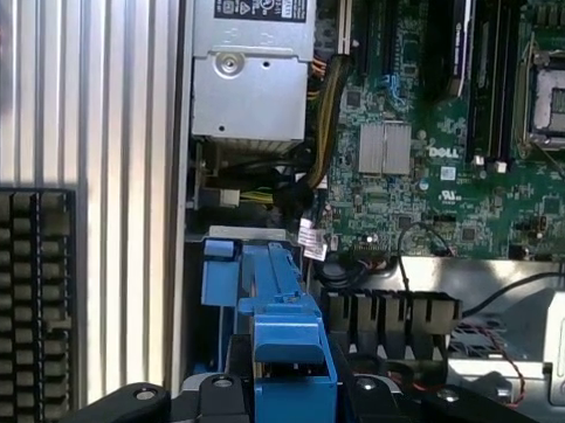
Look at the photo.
Along the viewing direction, how far away is the blue drive cage seen at (226, 268)?
270 mm.
Along the viewing direction, how far away is the disk seen at (291, 390)?
112 mm.
Along the viewing direction, how far away is the point at (118, 416)?
90 mm.
Along the viewing direction, how far away is the point at (378, 321)?
349 mm.
Along the viewing direction, how far away is the point at (242, 201)?
329 mm.
Along the viewing direction, how far away is the point at (443, 281)?
438 mm.
